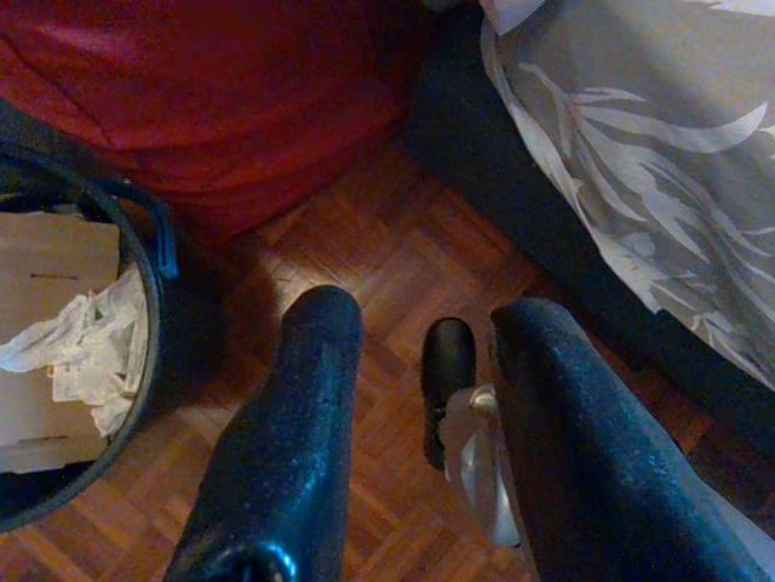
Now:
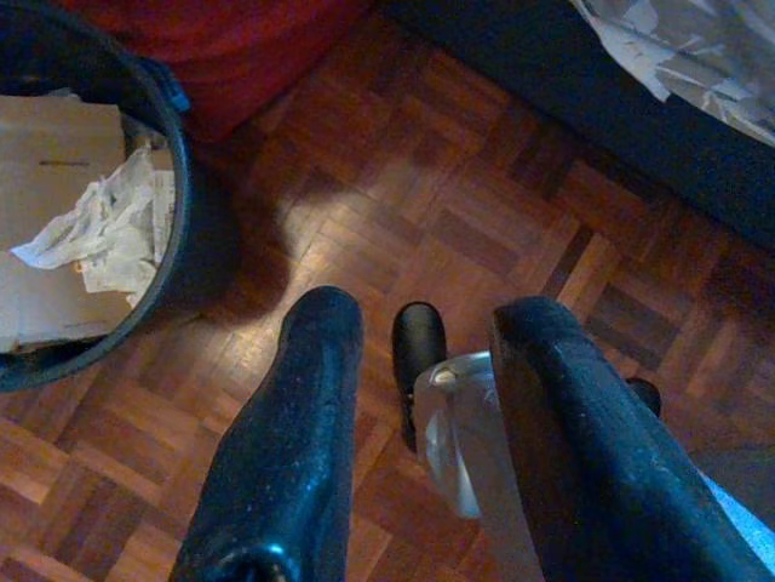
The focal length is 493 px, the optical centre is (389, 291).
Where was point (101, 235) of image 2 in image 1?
[79, 344]
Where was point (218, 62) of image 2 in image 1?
[225, 192]
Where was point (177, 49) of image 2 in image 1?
[184, 183]
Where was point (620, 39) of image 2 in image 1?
[618, 251]
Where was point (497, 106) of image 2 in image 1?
[498, 251]
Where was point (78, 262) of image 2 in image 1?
[51, 367]
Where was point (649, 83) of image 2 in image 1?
[642, 294]
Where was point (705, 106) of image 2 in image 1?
[694, 327]
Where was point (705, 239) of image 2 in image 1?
[688, 414]
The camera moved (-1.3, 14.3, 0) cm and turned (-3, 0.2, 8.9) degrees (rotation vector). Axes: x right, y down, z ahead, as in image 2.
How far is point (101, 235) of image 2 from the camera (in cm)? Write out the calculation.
Match in image 1: (79, 344)
Lens distortion: small
Without the rotation = (79, 344) rotated by (3, -0.2, -8.9) degrees = (89, 365)
Shift in y = 365 - 235 = 130 px
Pixels from centre = 365 - 291 = 74 px
Depth = (focal length × move down - pixels from centre × move ahead) / shift = (493 × 14.3 - 74 × 0) / 130 = (7049.9 - 0) / 130 = 7049.9 / 130 = 54.2 cm
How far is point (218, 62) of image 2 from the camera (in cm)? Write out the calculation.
Match in image 1: (225, 192)
Lens distortion: small
Without the rotation = (225, 192) rotated by (3, -0.2, -8.9) degrees = (206, 192)
Shift in y = 192 - 62 = 130 px
Pixels from centre = 192 - 291 = -99 px
Depth = (focal length × move down - pixels from centre × move ahead) / shift = (493 × 14.3 - (-99) × 0) / 130 = (7049.9 - 0) / 130 = 7049.9 / 130 = 54.2 cm
